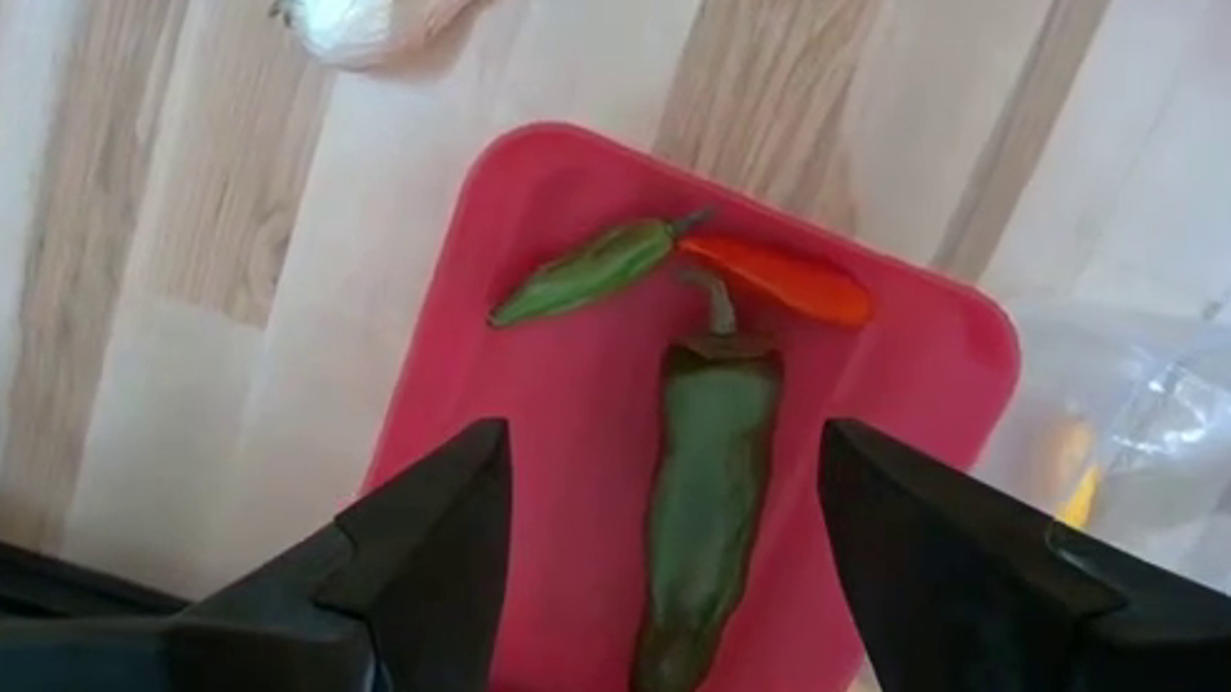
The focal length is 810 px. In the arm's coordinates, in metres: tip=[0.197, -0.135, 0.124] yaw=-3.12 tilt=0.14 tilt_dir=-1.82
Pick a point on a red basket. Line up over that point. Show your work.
Red basket: pixel (562, 211)
Where the gripper would land: (614, 295)
Error right in the image: about -0.014 m
Error up in the image: about 0.023 m
Image right, in the arm's axes = (cos(yaw), sin(yaw)) = (cos(-3.12), sin(-3.12)) = (-1.000, -0.022)
Image up, in the arm's axes = (-sin(yaw), cos(yaw)) = (0.022, -1.000)
Move = error right * image right + error up * image up = -0.014 * (-1.000, -0.022) + 0.023 * (0.022, -1.000) = (0.015, -0.023) m
Target = tip + move = (0.197, -0.135) + (0.015, -0.023) = (0.212, -0.158) m
Length of the move = sqrt(0.015^2 + (-0.023)^2) = 0.027 m
Lined up to begin with (within 0.02 m)? 0.027 >= 0.02, so no
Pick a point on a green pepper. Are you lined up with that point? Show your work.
Green pepper: pixel (708, 515)
Where the gripper would land: (614, 295)
Error right in the image: about 0.024 m
Error up in the image: about -0.056 m
Image right, in the arm's axes = (cos(yaw), sin(yaw)) = (cos(-3.12), sin(-3.12)) = (-1.000, -0.022)
Image up, in the arm's axes = (-sin(yaw), cos(yaw)) = (0.022, -1.000)
Move = error right * image right + error up * image up = 0.024 * (-1.000, -0.022) + (-0.056) * (0.022, -1.000) = (-0.025, 0.055) m
Target = tip + move = (0.197, -0.135) + (-0.025, 0.055) = (0.172, -0.080) m
Length of the move = sqrt((-0.025)^2 + 0.055^2) = 0.060 m
Lined up (within 0.02 m)? 0.060 >= 0.02, so no
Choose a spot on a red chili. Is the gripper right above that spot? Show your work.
Red chili: pixel (778, 279)
Where the gripper would land: (614, 295)
Error right in the image: about 0.045 m
Error up in the image: about 0.005 m
Image right, in the arm's axes = (cos(yaw), sin(yaw)) = (cos(-3.12), sin(-3.12)) = (-1.000, -0.022)
Image up, in the arm's axes = (-sin(yaw), cos(yaw)) = (0.022, -1.000)
Move = error right * image right + error up * image up = 0.045 * (-1.000, -0.022) + 0.005 * (0.022, -1.000) = (-0.045, -0.006) m
Target = tip + move = (0.197, -0.135) + (-0.045, -0.006) = (0.152, -0.141) m
Length of the move = sqrt((-0.045)^2 + (-0.006)^2) = 0.045 m
Lined up (within 0.02 m)? 0.045 >= 0.02, so no
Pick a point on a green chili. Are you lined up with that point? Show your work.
Green chili: pixel (582, 272)
Where the gripper would land: (614, 295)
Error right in the image: about -0.009 m
Error up in the image: about 0.007 m
Image right, in the arm's axes = (cos(yaw), sin(yaw)) = (cos(-3.12), sin(-3.12)) = (-1.000, -0.022)
Image up, in the arm's axes = (-sin(yaw), cos(yaw)) = (0.022, -1.000)
Move = error right * image right + error up * image up = -0.009 * (-1.000, -0.022) + 0.007 * (0.022, -1.000) = (0.009, -0.007) m
Target = tip + move = (0.197, -0.135) + (0.009, -0.007) = (0.206, -0.142) m
Length of the move = sqrt(0.009^2 + (-0.007)^2) = 0.011 m
Lined up (within 0.02 m)? 0.011 < 0.02, so yes
